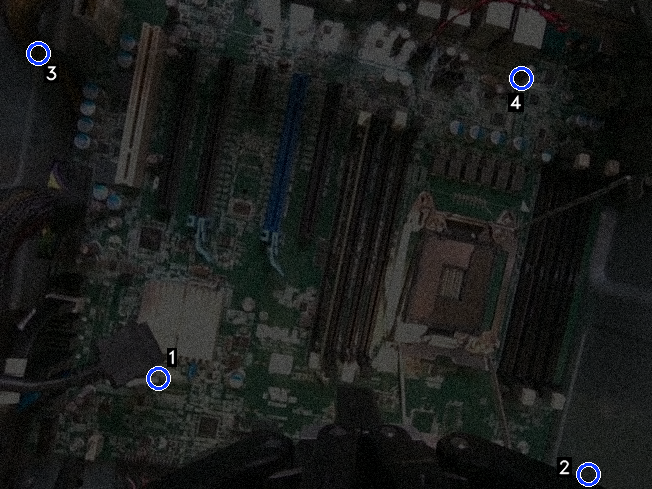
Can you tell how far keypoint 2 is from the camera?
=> about 23.7 centimeters
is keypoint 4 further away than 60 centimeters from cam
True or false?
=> false
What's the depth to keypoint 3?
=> about 18.1 centimeters
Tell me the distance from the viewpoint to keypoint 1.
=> about 23.6 centimeters
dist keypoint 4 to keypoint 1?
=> about 28.5 centimeters
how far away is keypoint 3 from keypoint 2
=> about 36.9 centimeters
